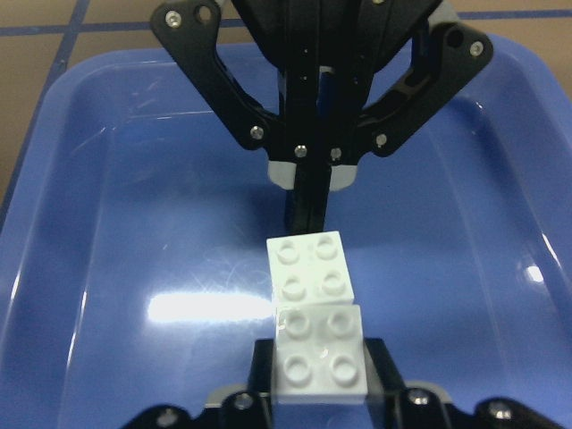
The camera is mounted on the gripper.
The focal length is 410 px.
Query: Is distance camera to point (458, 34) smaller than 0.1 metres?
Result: No.
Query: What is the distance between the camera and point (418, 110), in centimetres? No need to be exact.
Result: 16 centimetres.
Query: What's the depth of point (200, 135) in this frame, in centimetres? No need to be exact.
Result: 24 centimetres.
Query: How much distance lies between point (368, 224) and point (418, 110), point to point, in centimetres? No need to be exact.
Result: 7 centimetres.
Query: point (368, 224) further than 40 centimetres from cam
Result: No.
